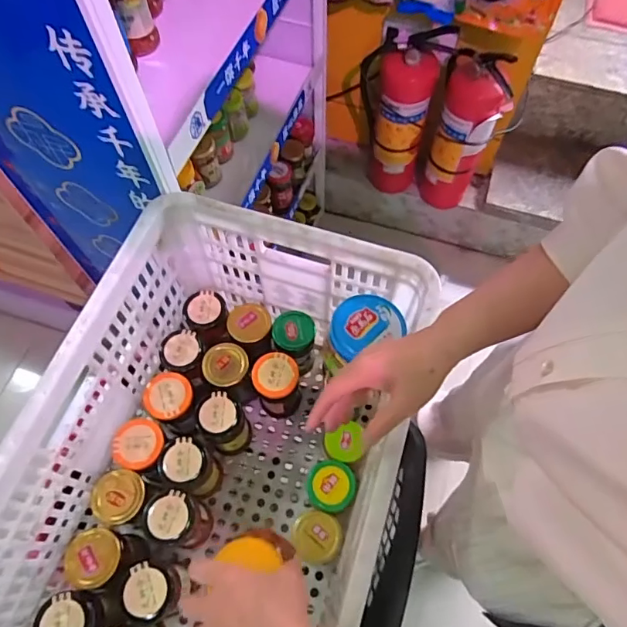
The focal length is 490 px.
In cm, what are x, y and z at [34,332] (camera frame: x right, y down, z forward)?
(-81.0, 5.6, 144.1)

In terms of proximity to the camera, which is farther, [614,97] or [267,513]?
[614,97]

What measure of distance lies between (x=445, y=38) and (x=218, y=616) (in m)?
1.06

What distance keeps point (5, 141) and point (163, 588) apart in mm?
604

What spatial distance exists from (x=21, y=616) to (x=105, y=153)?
1.823 feet

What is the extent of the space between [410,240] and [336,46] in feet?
1.95

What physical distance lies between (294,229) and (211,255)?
0.17 m

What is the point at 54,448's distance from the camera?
54.7 cm

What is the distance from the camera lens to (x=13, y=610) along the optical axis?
21.94 inches

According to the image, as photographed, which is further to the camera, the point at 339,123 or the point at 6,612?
the point at 339,123

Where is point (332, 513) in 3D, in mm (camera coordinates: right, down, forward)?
(26, 266, 659)

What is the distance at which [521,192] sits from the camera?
129.8 cm

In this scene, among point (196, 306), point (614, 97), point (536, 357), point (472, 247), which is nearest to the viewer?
point (536, 357)

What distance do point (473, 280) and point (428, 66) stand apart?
2.460 ft

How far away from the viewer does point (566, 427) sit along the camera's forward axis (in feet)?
0.85

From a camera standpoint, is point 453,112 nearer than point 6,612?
No

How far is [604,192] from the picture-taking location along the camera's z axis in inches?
14.28

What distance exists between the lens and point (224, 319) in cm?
74.2

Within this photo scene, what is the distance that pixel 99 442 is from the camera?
0.64m

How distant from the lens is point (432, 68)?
3.442ft

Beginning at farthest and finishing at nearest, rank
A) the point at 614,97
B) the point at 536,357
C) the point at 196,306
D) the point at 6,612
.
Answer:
the point at 614,97
the point at 196,306
the point at 6,612
the point at 536,357

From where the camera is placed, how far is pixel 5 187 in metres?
0.77

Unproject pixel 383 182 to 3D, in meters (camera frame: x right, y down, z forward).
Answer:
(0.199, -0.369, 1.384)
